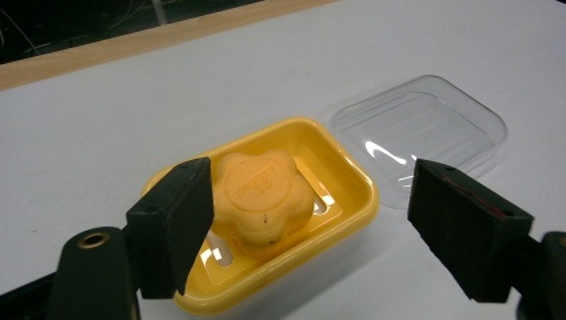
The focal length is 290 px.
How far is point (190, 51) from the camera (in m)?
0.327
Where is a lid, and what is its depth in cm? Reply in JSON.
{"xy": [423, 122], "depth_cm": 26.4}
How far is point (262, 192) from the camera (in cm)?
16.2
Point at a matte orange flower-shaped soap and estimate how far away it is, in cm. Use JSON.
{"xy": [264, 194], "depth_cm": 16.1}
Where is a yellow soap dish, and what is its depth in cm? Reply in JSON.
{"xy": [230, 274], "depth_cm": 17.3}
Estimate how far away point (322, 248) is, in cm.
15.8
